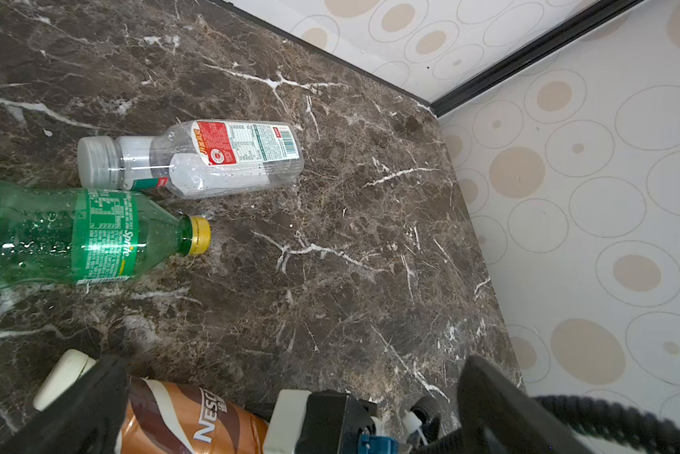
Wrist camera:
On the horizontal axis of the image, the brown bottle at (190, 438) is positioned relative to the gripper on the left.
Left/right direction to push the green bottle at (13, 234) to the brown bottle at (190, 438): right.
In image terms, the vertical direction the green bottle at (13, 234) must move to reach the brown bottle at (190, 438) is down.
